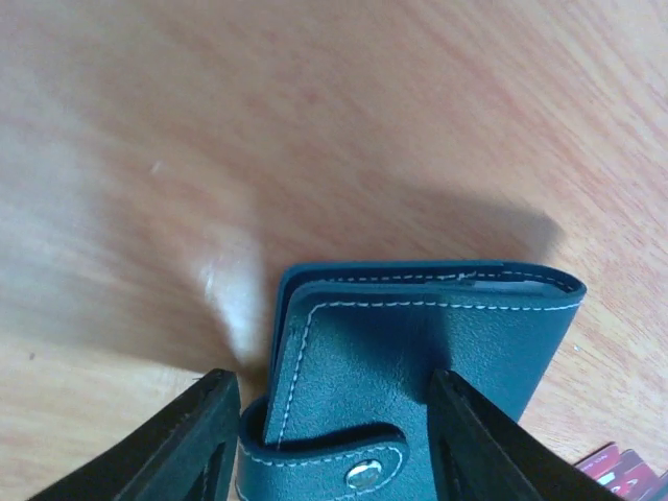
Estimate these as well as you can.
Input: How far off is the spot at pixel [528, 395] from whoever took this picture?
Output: Around 10.6 centimetres.
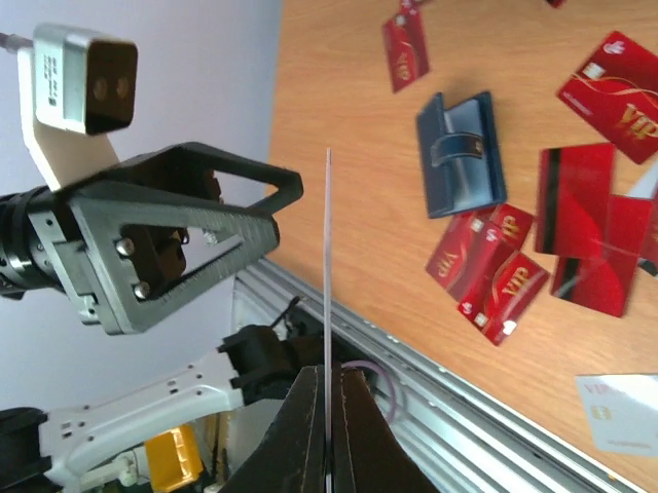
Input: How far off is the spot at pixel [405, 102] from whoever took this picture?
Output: Around 44.2 centimetres.
